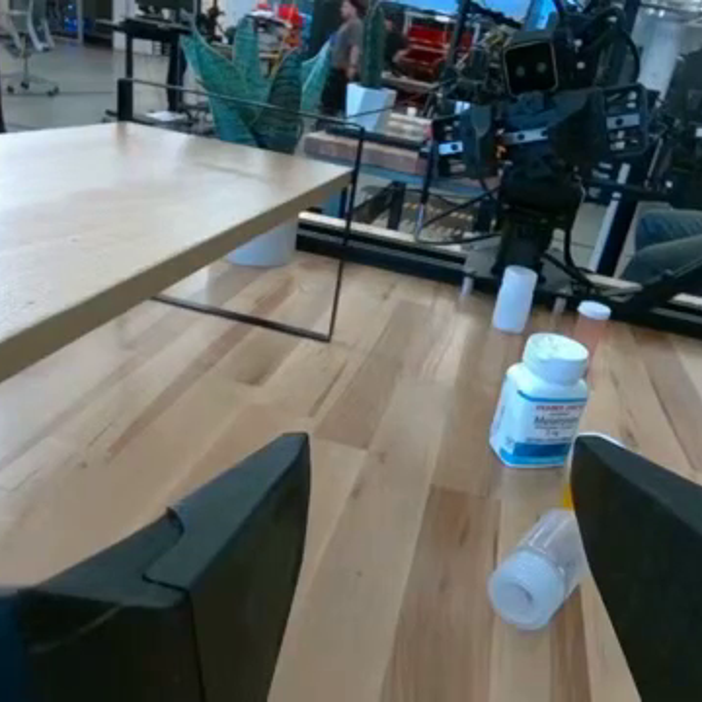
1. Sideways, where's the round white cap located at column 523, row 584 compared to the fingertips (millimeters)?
It's 48 mm to the right.
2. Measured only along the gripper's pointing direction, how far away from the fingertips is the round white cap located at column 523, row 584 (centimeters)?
Roughly 14.0 cm.
